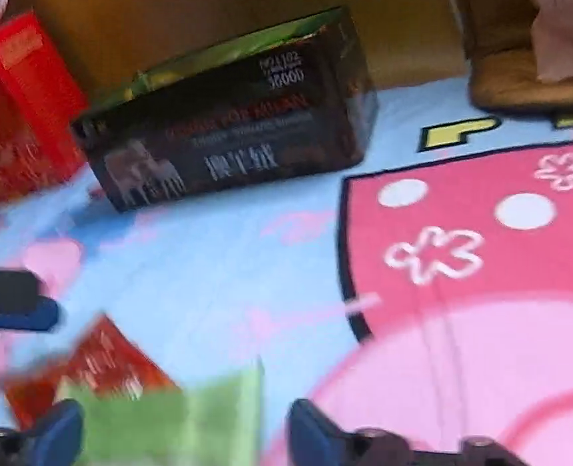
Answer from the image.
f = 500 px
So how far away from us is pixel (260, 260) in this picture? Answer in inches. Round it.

10 inches

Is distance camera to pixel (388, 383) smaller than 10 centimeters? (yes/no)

no

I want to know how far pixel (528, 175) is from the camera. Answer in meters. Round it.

0.24 meters

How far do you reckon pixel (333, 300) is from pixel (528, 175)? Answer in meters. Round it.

0.13 meters

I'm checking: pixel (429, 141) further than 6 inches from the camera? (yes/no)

yes

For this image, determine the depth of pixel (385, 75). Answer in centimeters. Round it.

43 centimeters

